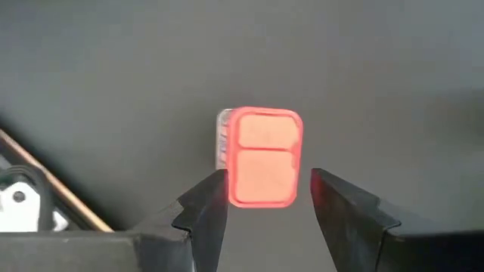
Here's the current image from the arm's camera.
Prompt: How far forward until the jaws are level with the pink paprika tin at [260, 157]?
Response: ~4.9 cm

